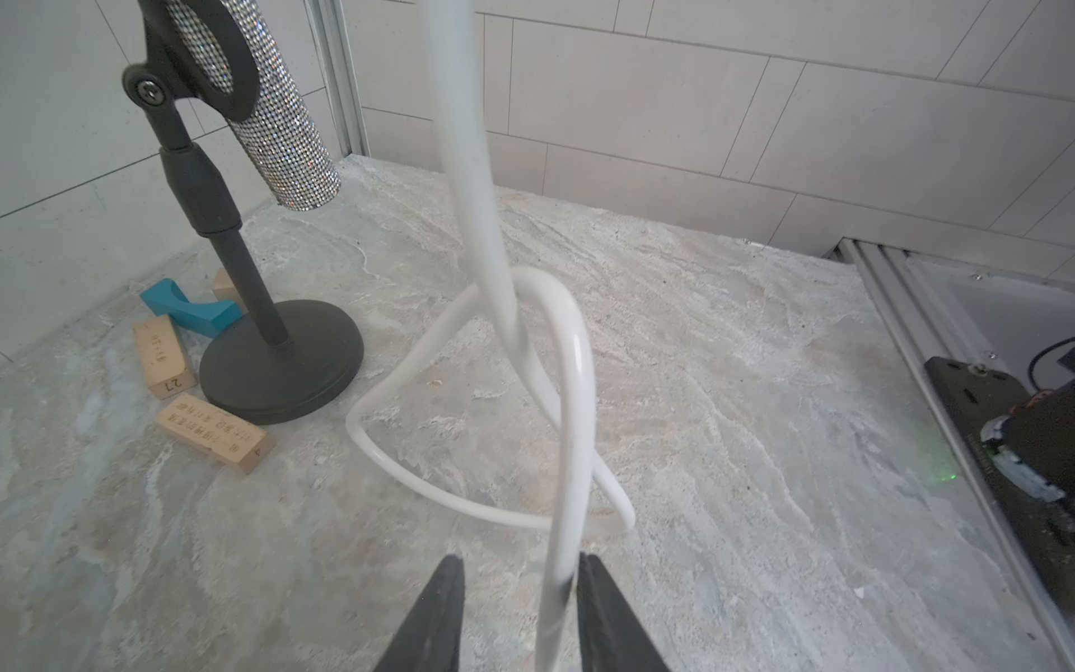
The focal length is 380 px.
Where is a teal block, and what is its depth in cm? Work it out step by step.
Pixel: (188, 312)
Endpoints: (143, 292), (232, 323)
Size in the image = √((232 − 143)² + (323 − 292)²) = 94 px
Real size ≈ 8.0 cm
Depth = focal length × real size ÷ size in the image = 380 × 8.0 ÷ 94 = 32.3 cm
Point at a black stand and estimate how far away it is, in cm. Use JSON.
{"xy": [279, 362], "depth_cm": 28.2}
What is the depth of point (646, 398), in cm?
30.5
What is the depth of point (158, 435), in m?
0.25
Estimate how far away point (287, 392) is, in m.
0.27
